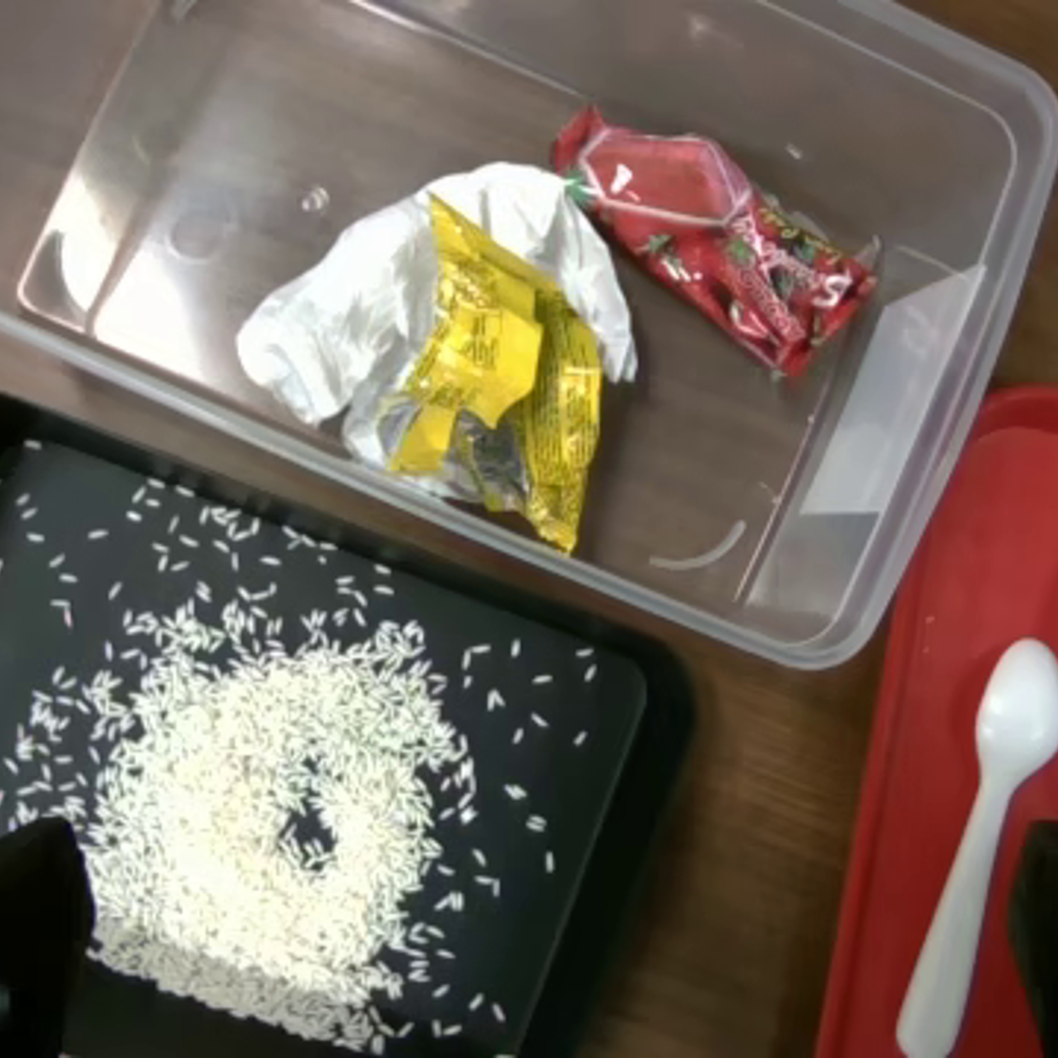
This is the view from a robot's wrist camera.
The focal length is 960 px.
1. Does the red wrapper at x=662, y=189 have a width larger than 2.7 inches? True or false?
false
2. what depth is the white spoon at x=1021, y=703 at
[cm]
34.8 centimetres
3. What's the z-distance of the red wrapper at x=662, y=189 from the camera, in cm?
33.1 centimetres
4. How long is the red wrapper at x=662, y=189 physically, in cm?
12.1 centimetres
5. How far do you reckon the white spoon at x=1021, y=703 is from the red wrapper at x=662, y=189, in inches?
8.9 inches
